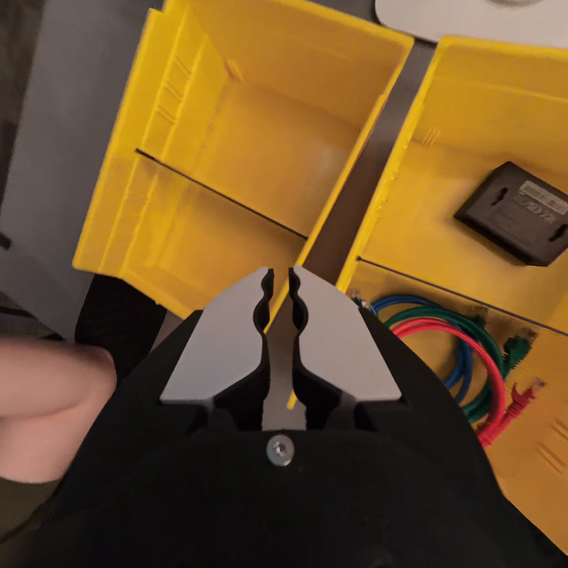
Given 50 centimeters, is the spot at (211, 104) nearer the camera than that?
yep
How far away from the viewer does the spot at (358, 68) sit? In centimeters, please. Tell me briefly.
The camera is separated from the spot at (358, 68) by 19.2 centimeters.
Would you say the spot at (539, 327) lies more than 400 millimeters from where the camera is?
nope
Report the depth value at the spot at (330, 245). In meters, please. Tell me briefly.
The z-distance from the camera to the spot at (330, 245) is 0.279 meters.
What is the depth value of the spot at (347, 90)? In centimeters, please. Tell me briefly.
Looking through the camera, the spot at (347, 90) is about 22.0 centimeters away.
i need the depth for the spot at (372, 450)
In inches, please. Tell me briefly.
The spot at (372, 450) has a depth from the camera of 2.0 inches.
